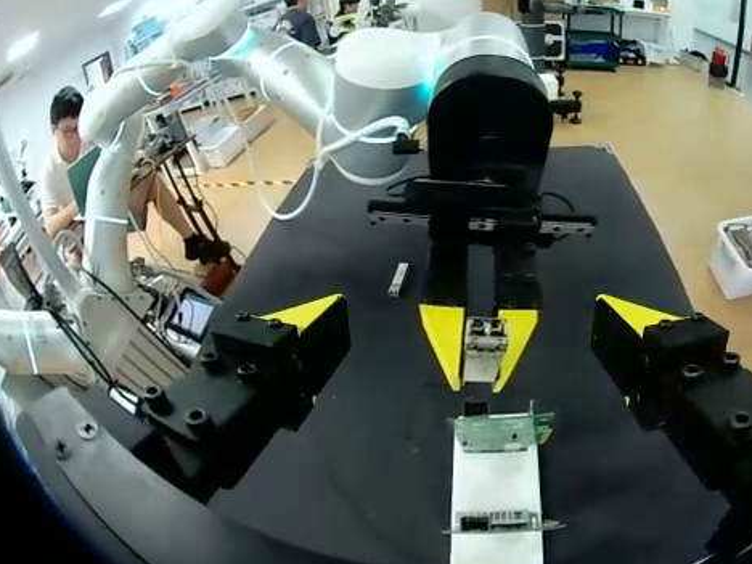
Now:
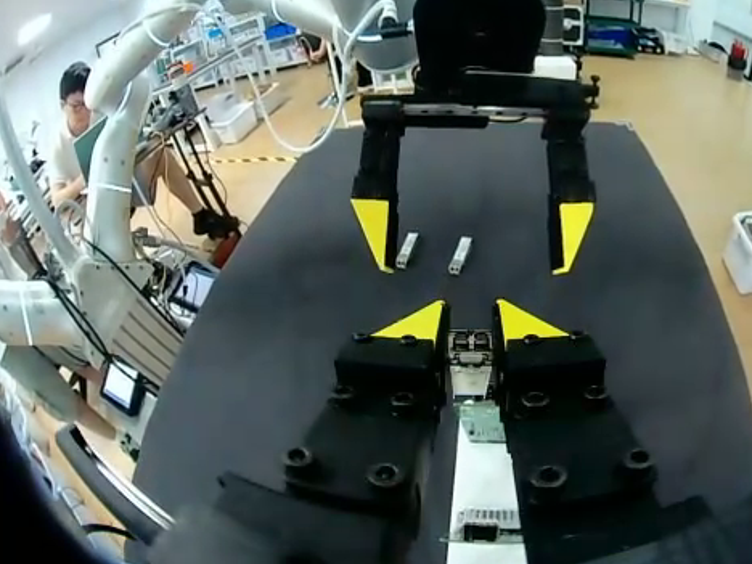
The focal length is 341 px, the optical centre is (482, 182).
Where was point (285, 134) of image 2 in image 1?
[272, 158]
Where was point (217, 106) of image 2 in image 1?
[204, 130]
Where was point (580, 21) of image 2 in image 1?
[562, 36]
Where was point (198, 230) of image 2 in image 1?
[189, 255]
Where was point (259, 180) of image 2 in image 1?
[248, 205]
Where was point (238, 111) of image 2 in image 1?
[225, 135]
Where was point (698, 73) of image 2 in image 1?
[679, 82]
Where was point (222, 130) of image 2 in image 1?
[210, 154]
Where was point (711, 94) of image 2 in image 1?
[692, 102]
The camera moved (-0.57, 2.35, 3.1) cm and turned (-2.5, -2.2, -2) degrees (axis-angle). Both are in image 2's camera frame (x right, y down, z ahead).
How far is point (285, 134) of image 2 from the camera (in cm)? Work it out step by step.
Match in image 1: (272, 158)
Lens distortion: too large to triangulate
Estimated depth ~ 240.5 cm
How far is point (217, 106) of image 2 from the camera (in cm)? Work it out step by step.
Match in image 1: (204, 130)
Lens distortion: too large to triangulate
Estimated depth ~ 261.3 cm
